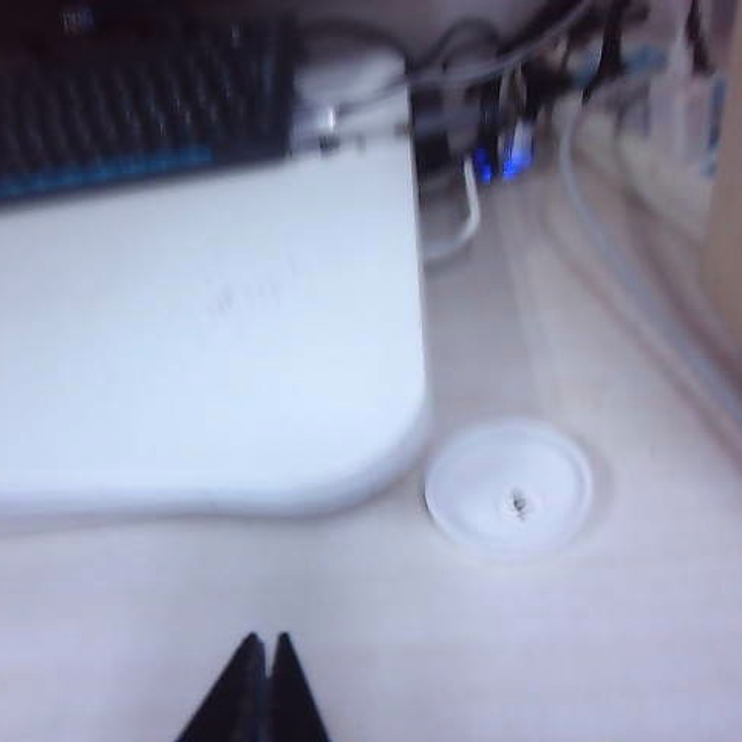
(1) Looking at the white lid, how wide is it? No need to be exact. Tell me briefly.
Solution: 70 mm
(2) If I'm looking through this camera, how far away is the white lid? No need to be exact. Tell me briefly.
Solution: Somewhere near 307 mm.
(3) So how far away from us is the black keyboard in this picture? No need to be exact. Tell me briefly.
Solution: Somewhere near 508 mm.
